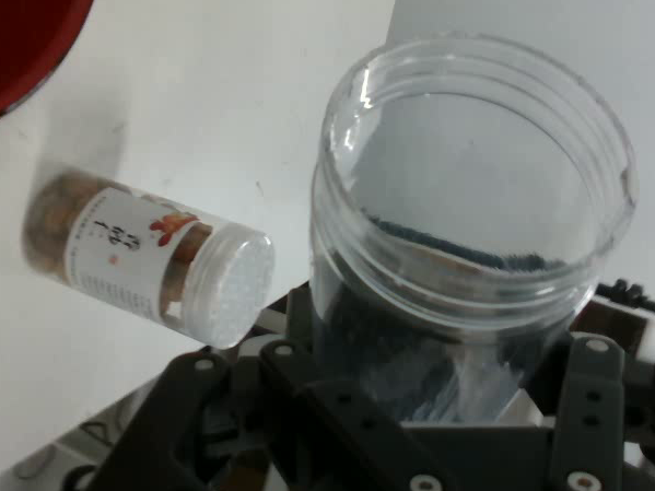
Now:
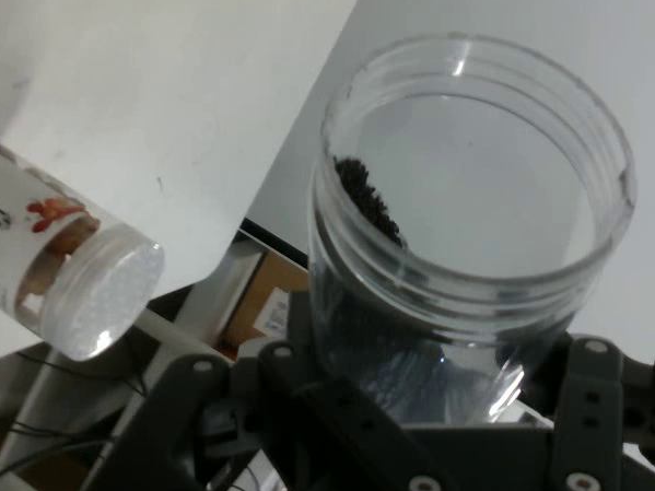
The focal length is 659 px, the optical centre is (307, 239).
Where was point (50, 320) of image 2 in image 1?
[191, 319]
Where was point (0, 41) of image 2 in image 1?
[93, 93]
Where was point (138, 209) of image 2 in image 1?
[246, 215]
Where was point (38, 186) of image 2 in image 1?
[155, 208]
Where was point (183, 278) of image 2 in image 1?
[303, 271]
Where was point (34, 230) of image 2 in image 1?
[159, 244]
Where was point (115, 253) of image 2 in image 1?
[230, 248]
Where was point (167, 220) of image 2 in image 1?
[275, 219]
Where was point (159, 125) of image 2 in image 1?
[244, 133]
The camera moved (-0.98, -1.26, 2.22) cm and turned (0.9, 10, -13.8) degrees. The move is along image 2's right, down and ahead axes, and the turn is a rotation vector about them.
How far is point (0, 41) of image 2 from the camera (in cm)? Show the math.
Match in image 1: (93, 93)
Lens distortion: small
Corrected for the turn = (93, 93) rotated by (-0.9, -10, 13.8) degrees = (3, 30)
Parallax in y = 30 - 41 = -11 px
Pixels from centre = 30 - 239 = -209 px
Depth = (focal length * move down - pixels from centre * move ahead) / parallax = (659 * (-1.26) - (-209) * 2.22) / (-11) = (-830.34 - (-463.98)) / (-11) = -366.36 / (-11) = 33.3 cm
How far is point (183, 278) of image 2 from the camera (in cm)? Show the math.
Match in image 1: (303, 271)
Lens distortion: small
Corrected for the turn = (303, 271) rotated by (-0.9, -10, 13.8) degrees = (179, 266)
Parallax in y = 266 - 278 = -12 px
Pixels from centre = 266 - 239 = 27 px
Depth = (focal length * move down - pixels from centre * move ahead) / parallax = (659 * (-1.26) - 27 * 2.22) / (-12) = (-830.34 - 59.94) / (-12) = -890.28 / (-12) = 74.2 cm
